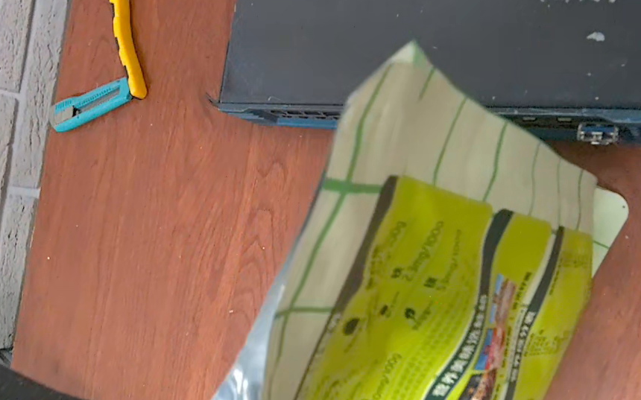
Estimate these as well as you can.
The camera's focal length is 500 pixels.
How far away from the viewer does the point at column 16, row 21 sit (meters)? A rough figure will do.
Roughly 0.59 m.
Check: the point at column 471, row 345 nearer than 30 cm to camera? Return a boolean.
true
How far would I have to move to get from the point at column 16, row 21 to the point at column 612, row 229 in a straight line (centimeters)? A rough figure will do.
Roughly 65 cm in a straight line.
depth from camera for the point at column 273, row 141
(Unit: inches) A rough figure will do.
Close to 15 in.
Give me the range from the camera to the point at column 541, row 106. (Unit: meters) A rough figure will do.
0.24 m.
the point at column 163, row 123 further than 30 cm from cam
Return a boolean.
true
